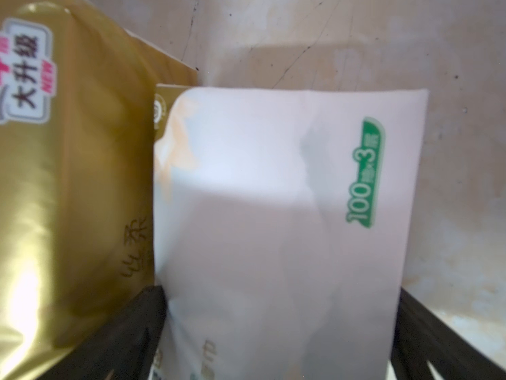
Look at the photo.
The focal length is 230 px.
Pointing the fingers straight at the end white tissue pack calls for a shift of 0.005 m right and 0.056 m up.
